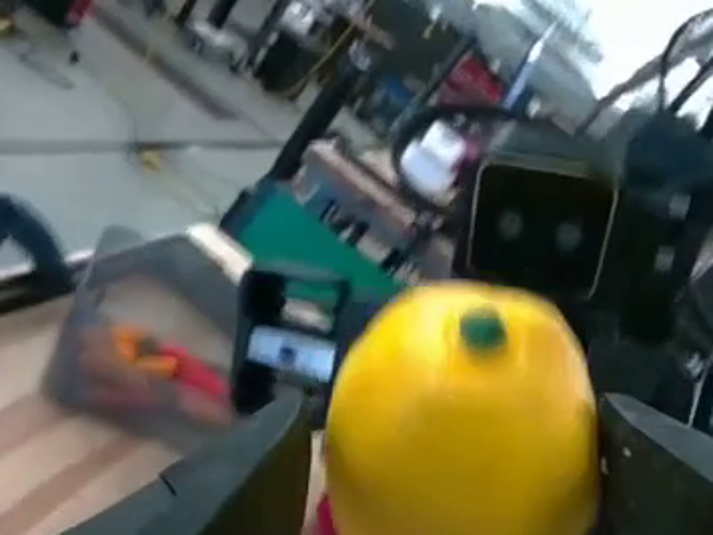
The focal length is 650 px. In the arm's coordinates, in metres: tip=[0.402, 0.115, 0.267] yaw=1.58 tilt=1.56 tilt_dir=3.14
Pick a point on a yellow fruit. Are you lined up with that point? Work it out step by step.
Yellow fruit: pixel (461, 427)
Spot straight below the gripper: (460, 429)
Gap right in the image ≈ -0.006 m
Gap up in the image ≈ -0.014 m
Image right, in the arm's axes = (cos(yaw), sin(yaw)) = (cos(1.58), sin(1.58)) = (-0.009, 1.000)
Image up, in the arm's axes = (-sin(yaw), cos(yaw)) = (-1.000, -0.009)
Move = gap right × image right + gap up × image up = -0.006 × (-0.009, 1.000) + (-0.014) × (-1.000, -0.009) = (0.014, -0.006) m
Goal = tip + move = (0.402, 0.115) + (0.014, -0.006) = (0.416, 0.109) m
Distance to move = √(0.014² + (-0.006)²) = 0.015 m
Lined up (within 0.02 m)? 0.015 < 0.02, so yes
